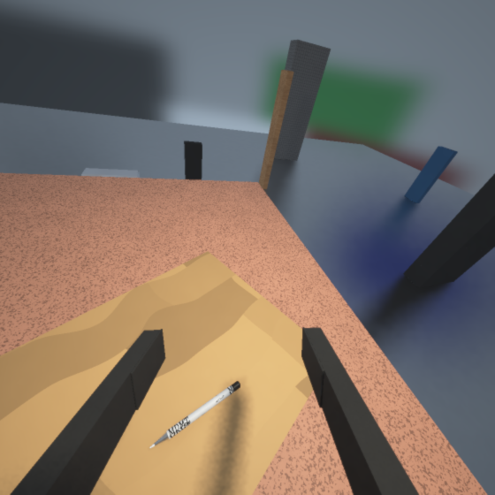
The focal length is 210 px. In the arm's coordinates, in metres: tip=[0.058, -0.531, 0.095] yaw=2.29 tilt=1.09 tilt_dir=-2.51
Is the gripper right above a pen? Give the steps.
Pen: at (197, 414)
Where the gripper would land if lowered straight down: (217, 407)
Gap right in the picture ≈ -0.019 m
Gap up in the picture ≈ -0.008 m
Picture right, in the arm's axes = (cos(yaw), sin(yaw)) = (cos(2.29), sin(2.29)) = (-0.659, 0.752)
Picture up, in the arm's axes = (-sin(yaw), cos(yaw)) = (-0.752, -0.659)
Move = gap right × picture right + gap up × picture up = -0.019 × (-0.659, 0.752) + (-0.008) × (-0.752, -0.659) = (0.019, -0.009) m
Target = tip + move = (0.058, -0.531) + (0.019, -0.009) = (0.077, -0.540) m
Distance to move = √(0.019² + (-0.009)²) = 0.021 m
Lined up (within 0.02 m)? 0.021 ≥ 0.02, so no
